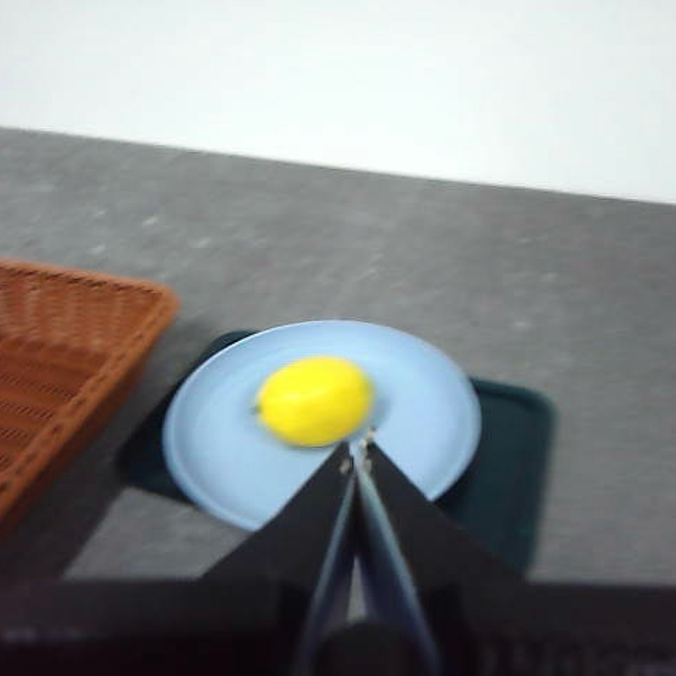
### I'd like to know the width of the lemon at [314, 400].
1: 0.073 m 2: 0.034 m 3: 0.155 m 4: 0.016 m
1

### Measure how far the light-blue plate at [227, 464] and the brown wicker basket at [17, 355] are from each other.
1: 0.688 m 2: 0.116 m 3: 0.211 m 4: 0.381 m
3

